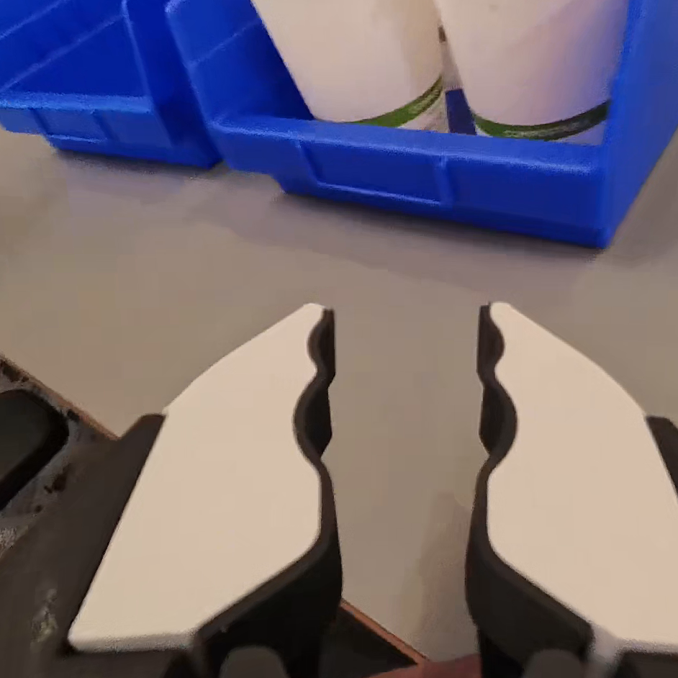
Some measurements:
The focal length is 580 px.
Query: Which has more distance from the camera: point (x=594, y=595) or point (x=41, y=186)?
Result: point (x=41, y=186)
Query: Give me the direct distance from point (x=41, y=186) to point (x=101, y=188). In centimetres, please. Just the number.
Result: 6.7
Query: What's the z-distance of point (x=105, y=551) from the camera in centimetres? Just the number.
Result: 7.4
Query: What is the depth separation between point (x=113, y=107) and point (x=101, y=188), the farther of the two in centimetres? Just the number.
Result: 5.8
